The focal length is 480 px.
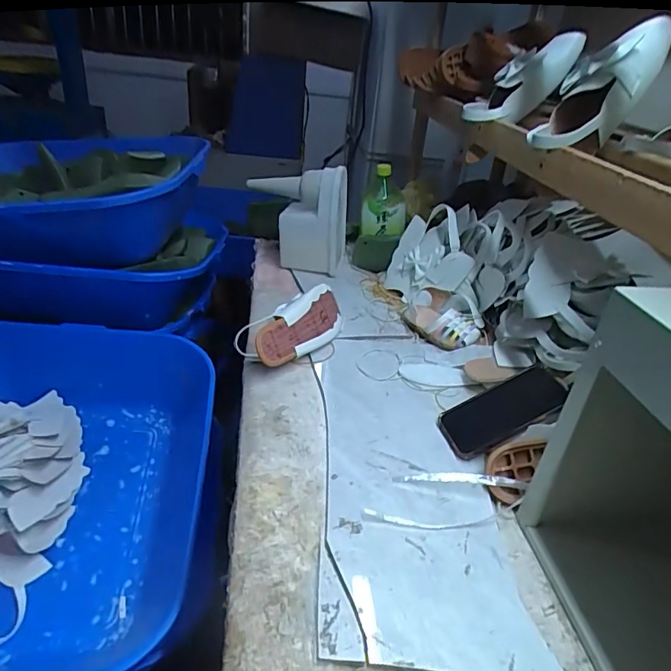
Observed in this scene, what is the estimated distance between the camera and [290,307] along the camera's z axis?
689 millimetres

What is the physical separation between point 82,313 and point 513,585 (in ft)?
2.962

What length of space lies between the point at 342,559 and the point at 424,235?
594 mm

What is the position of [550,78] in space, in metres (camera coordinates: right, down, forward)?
(0.284, -0.340, 0.635)

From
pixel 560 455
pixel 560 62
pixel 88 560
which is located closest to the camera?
pixel 560 455

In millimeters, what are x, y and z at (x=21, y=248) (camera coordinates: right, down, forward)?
(-548, -153, 837)

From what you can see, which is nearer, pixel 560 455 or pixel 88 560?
pixel 560 455

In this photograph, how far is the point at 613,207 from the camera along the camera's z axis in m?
0.445

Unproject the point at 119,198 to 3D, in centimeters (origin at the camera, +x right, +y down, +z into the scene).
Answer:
(-35.5, -22.5, 78.6)

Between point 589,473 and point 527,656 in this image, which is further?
point 589,473

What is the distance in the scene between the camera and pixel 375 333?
771 millimetres

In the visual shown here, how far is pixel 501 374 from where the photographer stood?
2.140ft

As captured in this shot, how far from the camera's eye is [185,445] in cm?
94.0

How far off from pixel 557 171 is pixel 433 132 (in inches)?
18.50

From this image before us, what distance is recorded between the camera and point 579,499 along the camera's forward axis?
47.6 cm

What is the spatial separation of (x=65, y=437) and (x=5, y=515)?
5.69 inches

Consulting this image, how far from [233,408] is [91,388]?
53.2 cm

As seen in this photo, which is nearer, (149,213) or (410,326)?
(410,326)

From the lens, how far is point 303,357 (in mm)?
693

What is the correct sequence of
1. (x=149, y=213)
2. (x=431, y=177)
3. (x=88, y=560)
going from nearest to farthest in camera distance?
(x=88, y=560) → (x=149, y=213) → (x=431, y=177)

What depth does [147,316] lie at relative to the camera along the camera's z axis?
1005 millimetres

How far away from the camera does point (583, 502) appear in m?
0.477

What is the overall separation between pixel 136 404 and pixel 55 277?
0.284 m
